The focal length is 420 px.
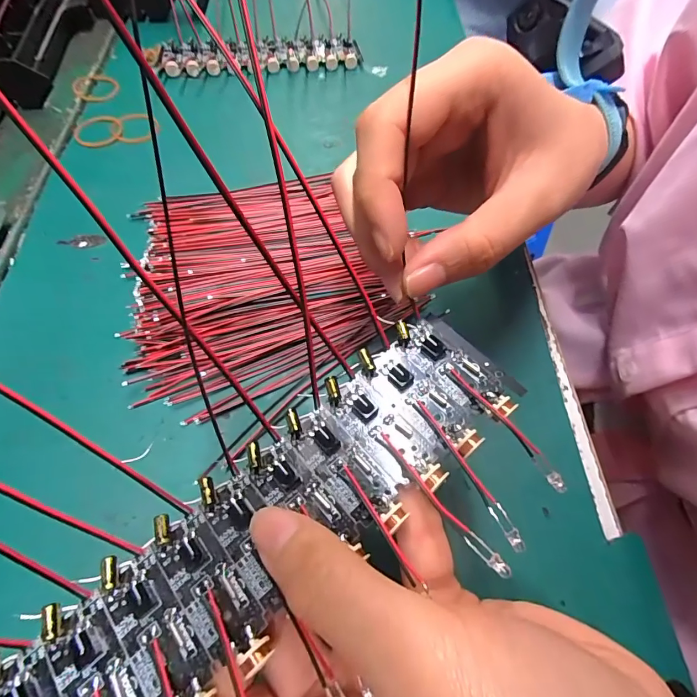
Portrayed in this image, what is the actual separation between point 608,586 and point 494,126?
0.576 feet

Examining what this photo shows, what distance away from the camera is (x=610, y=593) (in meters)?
0.17

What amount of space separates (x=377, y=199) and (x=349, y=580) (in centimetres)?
10.1

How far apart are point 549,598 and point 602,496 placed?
51 millimetres

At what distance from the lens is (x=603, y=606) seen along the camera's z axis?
0.16 meters

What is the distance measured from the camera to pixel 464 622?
0.09 meters

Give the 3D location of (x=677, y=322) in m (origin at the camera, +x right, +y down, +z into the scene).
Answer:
(0.155, -0.013, 0.202)

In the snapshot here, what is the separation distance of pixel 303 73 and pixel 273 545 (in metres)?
0.36

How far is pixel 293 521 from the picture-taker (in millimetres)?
112

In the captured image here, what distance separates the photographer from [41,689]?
0.10 m

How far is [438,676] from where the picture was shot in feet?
0.26

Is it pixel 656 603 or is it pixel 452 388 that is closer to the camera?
pixel 452 388

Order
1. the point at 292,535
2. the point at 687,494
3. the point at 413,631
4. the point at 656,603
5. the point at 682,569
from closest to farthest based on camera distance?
the point at 413,631, the point at 292,535, the point at 656,603, the point at 687,494, the point at 682,569

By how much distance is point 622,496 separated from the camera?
27.1 centimetres

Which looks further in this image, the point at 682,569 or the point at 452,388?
the point at 682,569

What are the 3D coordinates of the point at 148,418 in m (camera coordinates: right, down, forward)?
(-0.093, 0.032, 0.195)

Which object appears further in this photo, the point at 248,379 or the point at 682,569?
the point at 682,569

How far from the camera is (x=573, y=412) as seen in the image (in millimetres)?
208

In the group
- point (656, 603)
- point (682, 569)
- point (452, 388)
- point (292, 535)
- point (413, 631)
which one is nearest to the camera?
point (413, 631)

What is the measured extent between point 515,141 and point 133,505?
20.1cm

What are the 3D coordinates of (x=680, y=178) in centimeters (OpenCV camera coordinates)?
(14.7, -7.6, 18.8)

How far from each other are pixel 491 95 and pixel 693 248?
130 mm

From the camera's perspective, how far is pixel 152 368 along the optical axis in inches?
7.96
